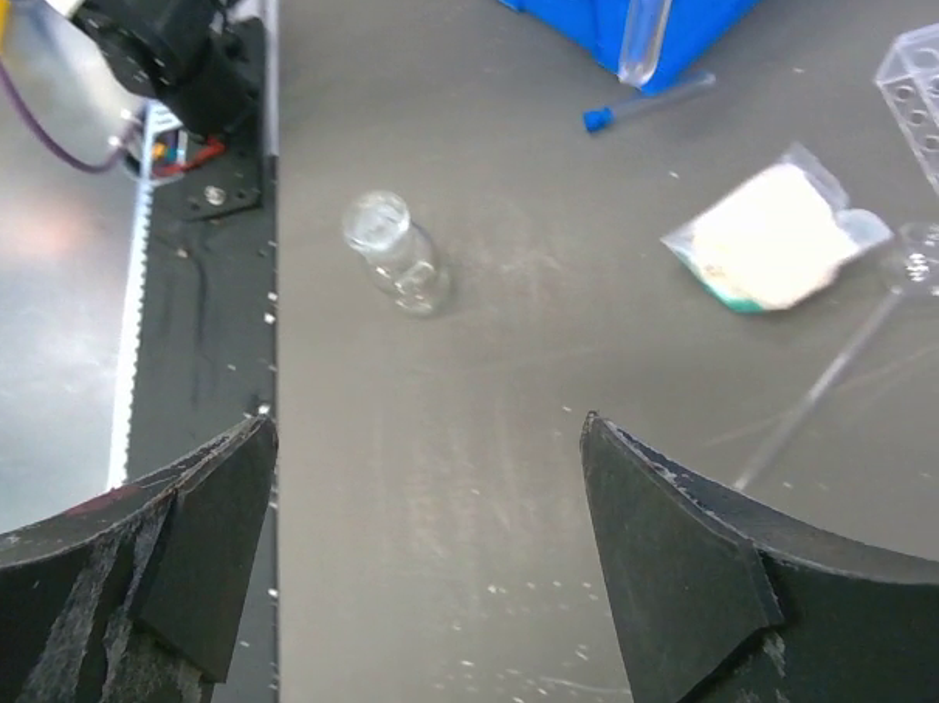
In the pointing direction, the distance still to close between the jaws and the blue bin @ <586, 6> is 0.345 m.
Taken left-right from the claw, the blue bin @ <586, 6> is located 0.099 m to the right.
